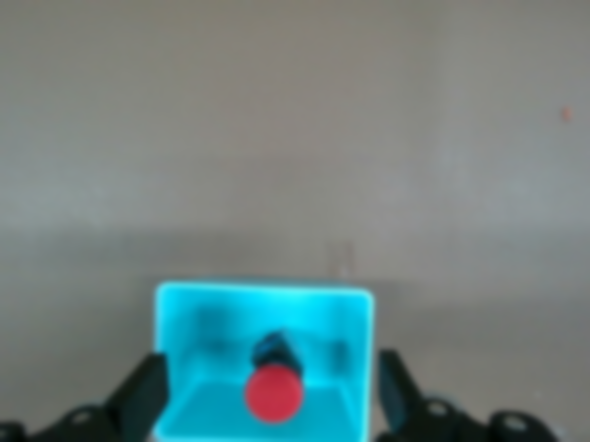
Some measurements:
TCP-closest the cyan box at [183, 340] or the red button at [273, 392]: The red button.
